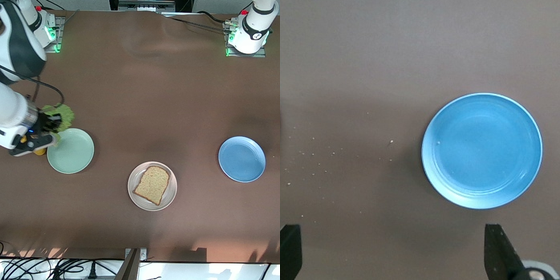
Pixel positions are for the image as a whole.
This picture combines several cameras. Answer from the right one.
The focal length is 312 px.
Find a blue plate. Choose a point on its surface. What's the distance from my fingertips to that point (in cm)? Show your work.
Where the fingertips would meet: pixel (393, 230), depth ≈ 16.4 cm
Blue plate: pixel (483, 150), depth ≈ 53.3 cm
Ahead = object depth − fingertip depth = 53.3 − 16.4 = 36.9 cm
Right of the fingertips ≈ 13.0 cm
Down from the fingertips ≈ 0.2 cm
Distance = √(ahead² + right² + down²) = √(36.9² + 13.0² + 0.2²) = 39.1 cm
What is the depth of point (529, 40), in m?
0.51
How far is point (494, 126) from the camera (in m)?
0.53
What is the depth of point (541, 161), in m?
0.54
